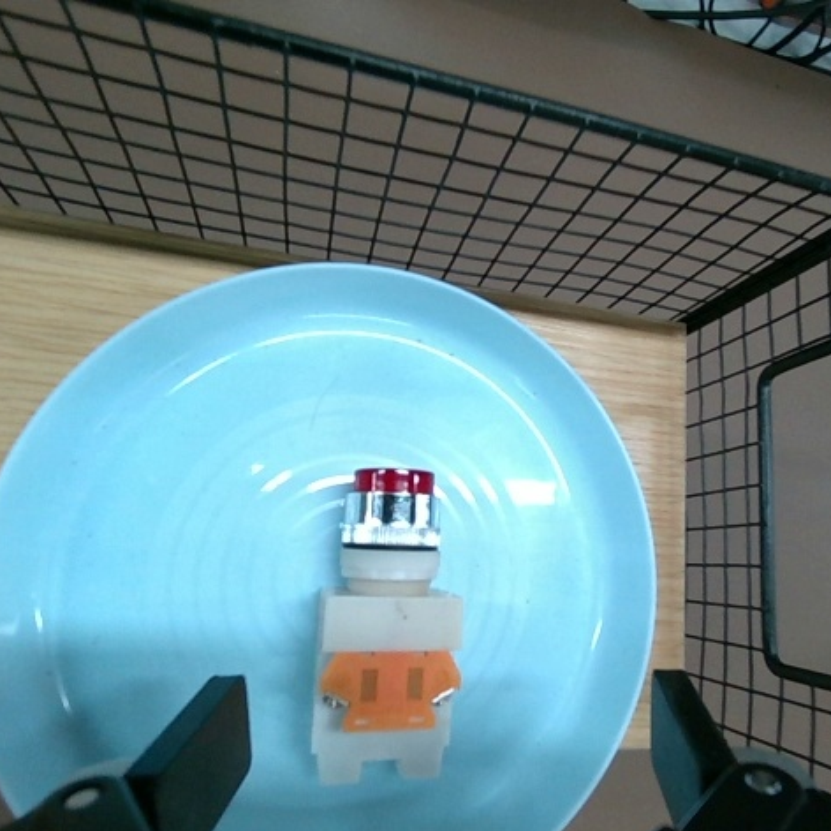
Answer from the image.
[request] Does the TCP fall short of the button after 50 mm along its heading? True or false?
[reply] False
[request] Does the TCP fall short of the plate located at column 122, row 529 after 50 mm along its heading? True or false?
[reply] False
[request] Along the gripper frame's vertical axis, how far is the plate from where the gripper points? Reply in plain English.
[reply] In the gripper frame, the vertical correction needed to align with the plate is 32 mm up.
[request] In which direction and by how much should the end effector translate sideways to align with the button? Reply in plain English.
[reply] In the left-right direction, the button is displaced from the claw by 20 mm left.
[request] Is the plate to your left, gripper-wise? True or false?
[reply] True
